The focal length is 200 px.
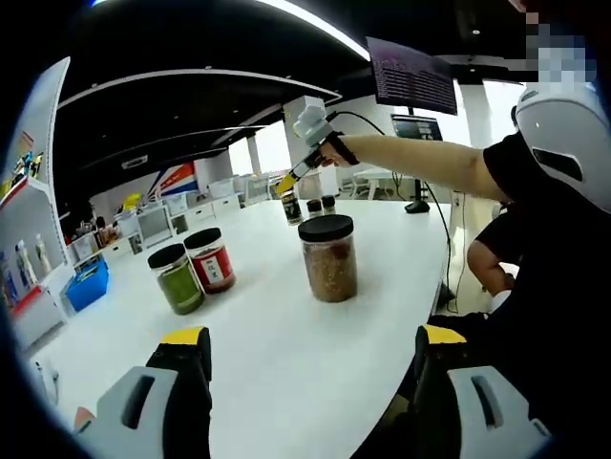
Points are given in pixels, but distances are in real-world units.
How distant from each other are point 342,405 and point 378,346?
9.0 centimetres

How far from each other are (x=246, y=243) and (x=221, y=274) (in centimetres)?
27.5

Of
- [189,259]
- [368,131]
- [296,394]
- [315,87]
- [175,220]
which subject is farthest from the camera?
[368,131]

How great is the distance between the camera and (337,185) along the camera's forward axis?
188.11 inches

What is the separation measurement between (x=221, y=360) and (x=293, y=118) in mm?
4901

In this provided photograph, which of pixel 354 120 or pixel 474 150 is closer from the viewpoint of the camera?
pixel 474 150

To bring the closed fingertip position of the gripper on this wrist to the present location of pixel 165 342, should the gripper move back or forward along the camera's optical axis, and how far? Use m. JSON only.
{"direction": "back", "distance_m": 0.054}

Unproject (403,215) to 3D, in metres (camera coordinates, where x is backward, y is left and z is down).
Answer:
(-0.640, -0.309, -0.059)

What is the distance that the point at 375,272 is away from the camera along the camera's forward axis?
0.370 metres

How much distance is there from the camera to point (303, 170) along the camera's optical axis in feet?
1.266

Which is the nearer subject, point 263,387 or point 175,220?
point 263,387

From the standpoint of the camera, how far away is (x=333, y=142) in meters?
0.376

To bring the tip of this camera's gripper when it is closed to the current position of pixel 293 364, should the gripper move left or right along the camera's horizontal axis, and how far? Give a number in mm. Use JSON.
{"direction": "left", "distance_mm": 21}

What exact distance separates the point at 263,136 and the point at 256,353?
624.2 cm

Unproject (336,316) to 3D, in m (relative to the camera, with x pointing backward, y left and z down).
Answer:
(-0.279, -0.035, 0.124)

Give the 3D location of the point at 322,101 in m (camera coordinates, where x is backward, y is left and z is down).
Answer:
(-4.212, -0.233, -3.206)

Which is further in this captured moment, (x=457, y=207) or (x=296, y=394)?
(x=457, y=207)

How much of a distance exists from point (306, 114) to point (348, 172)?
4478 mm

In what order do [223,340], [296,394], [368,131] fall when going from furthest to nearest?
[368,131]
[223,340]
[296,394]

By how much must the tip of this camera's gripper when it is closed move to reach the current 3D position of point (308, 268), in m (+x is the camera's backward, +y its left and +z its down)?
(-0.187, 0.003, 0.004)

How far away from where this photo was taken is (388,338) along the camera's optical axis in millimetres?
219

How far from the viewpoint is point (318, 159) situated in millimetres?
390

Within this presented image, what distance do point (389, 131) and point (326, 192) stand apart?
2.156 m

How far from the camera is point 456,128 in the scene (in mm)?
3063

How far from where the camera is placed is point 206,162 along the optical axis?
20.911 feet

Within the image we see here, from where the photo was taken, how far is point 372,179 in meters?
2.340

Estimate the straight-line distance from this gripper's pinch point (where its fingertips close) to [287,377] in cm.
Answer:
13.7
